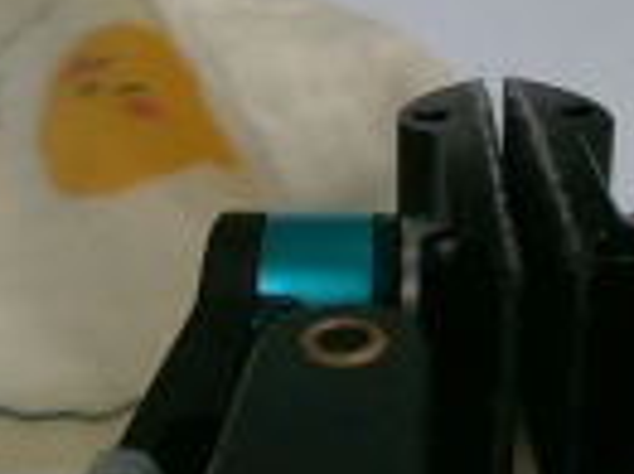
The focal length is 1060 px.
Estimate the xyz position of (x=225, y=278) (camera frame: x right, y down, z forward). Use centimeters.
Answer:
(-0.7, 0.3, 8.5)

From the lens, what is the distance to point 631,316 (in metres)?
0.079

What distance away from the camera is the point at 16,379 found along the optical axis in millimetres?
137

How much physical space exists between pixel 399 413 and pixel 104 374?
80mm

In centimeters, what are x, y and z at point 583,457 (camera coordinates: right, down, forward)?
(2.1, 1.7, 8.2)

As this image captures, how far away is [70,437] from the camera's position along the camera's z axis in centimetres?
13.3

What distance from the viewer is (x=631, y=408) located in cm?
8.0

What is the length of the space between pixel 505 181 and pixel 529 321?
0.015 meters

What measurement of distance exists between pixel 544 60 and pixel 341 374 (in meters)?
0.134

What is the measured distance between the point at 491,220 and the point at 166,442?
31 mm

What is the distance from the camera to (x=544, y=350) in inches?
3.40

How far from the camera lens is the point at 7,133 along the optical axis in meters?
0.161

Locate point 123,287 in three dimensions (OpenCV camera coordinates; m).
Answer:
(-0.025, 0.006, 0.142)

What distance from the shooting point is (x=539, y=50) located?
19.0 centimetres

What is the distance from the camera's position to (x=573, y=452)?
8.2 cm

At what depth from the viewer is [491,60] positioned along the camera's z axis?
0.618ft
